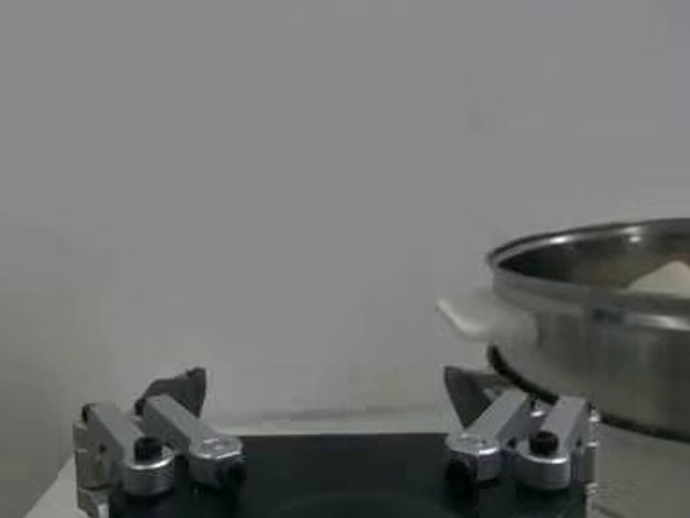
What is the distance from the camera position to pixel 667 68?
666 mm

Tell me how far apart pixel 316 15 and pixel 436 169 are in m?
0.22

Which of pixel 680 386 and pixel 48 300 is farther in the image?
pixel 48 300

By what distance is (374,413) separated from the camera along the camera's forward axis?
71.3cm

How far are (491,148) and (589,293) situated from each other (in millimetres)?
384

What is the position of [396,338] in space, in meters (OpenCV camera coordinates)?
(0.059, 0.094, 0.716)

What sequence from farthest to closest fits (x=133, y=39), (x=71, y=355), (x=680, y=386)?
1. (x=71, y=355)
2. (x=133, y=39)
3. (x=680, y=386)

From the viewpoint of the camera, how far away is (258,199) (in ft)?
2.25

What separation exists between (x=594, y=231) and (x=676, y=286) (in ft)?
0.31

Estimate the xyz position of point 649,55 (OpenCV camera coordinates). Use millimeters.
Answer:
(328, -221, 664)

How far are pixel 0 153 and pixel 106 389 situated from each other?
1.026 feet

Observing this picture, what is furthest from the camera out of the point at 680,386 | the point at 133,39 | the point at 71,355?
the point at 71,355

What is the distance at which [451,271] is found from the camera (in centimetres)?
70.2

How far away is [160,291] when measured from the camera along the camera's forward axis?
703 mm

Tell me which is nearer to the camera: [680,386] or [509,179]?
[680,386]

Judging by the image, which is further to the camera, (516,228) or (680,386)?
(516,228)

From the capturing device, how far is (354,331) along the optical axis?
2.342 ft

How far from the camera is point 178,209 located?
0.69 meters

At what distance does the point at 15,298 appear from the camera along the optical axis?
0.70m

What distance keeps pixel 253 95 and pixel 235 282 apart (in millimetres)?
218

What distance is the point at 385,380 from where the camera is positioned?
28.55 inches

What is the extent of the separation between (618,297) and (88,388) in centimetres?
62.9

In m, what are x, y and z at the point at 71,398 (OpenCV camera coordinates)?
(-0.342, 0.175, 0.724)
